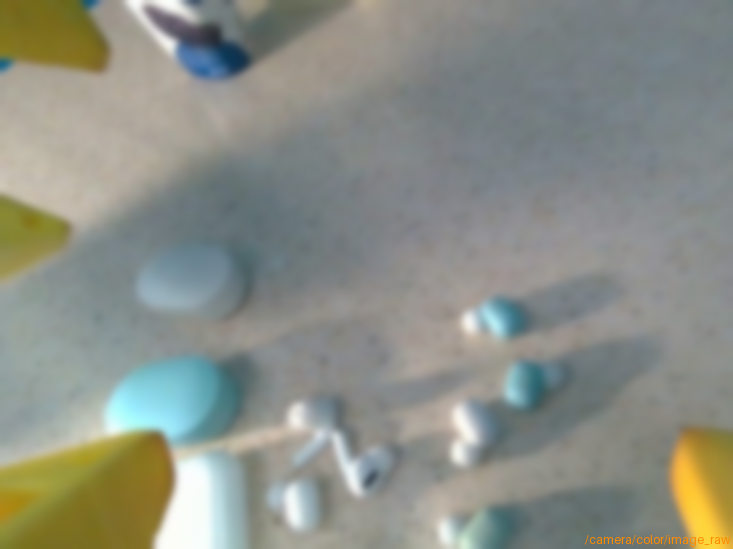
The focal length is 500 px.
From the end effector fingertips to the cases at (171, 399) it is 18.0cm.
